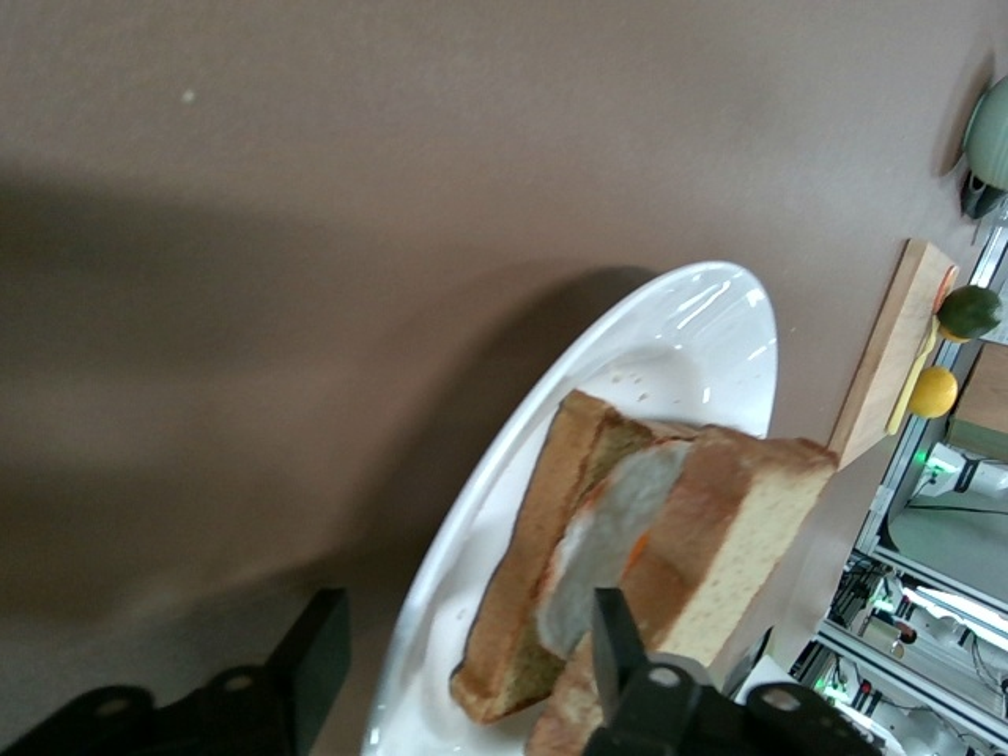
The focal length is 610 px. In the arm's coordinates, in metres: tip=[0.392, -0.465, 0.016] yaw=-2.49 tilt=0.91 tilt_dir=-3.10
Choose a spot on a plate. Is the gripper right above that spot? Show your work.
Plate: pixel (684, 350)
Spot straight below the gripper: (415, 570)
Gap right in the image ~ 0.112 m
Gap up in the image ~ 0.034 m
Image right, in the arm's axes = (cos(yaw), sin(yaw)) = (cos(-2.49), sin(-2.49)) = (-0.795, -0.606)
Image up, in the arm's axes = (-sin(yaw), cos(yaw)) = (0.606, -0.795)
Move = gap right * image right + gap up * image up = 0.112 * (-0.795, -0.606) + 0.034 * (0.606, -0.795) = (-0.068, -0.095) m
New position = tip + move = (0.392, -0.465) + (-0.068, -0.095) = (0.324, -0.560) m
Length of the move = sqrt((-0.068)**2 + (-0.095)**2) = 0.117 m
Lined up (within 0.02 m)? 0.117 >= 0.02, so no
